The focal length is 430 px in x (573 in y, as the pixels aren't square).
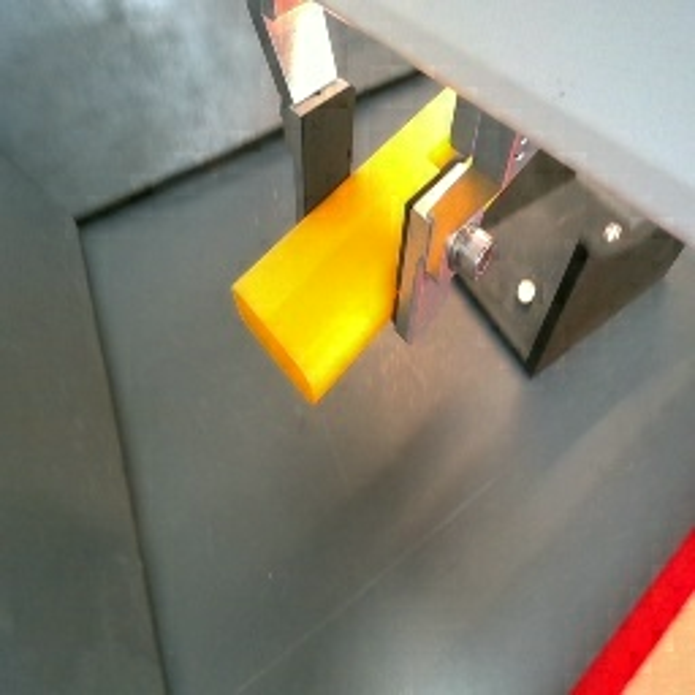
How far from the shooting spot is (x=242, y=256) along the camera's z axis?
0.926 feet

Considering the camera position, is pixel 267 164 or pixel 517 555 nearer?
pixel 517 555

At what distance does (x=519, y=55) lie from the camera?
0.061 metres

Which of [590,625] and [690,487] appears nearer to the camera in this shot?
[590,625]

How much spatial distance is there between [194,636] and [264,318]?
0.380ft

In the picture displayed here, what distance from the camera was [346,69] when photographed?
347 millimetres

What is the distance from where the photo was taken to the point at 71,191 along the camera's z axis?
0.947ft

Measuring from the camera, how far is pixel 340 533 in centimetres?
20.0

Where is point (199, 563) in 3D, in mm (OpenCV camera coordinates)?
(-64, 73, 195)

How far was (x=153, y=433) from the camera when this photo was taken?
22.5cm

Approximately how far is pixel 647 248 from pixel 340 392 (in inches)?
6.60

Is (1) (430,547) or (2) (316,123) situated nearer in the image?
(2) (316,123)

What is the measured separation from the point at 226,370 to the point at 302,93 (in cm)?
13.6

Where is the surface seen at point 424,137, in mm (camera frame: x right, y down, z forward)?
(35, -65, 172)

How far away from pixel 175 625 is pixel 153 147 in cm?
24.1

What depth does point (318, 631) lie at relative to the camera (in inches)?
7.13

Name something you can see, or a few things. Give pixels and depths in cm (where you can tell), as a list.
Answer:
- peg (340, 267): 14.3 cm
- fixture (563, 259)

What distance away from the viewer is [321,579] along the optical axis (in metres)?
0.191
